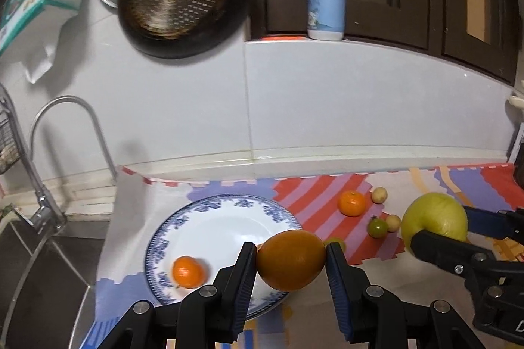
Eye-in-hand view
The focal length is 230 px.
### If the yellow-green fruit at column 435, row 212 slid into the orange at column 292, row 257, which way would the orange at column 292, row 257 get knocked from the camera's view, right or left?
left

### Would a hand coming straight in from the right edge of the frame pass the yellow-green fruit at column 435, row 212's horizontal position before reaching the orange at column 292, row 257's?
yes

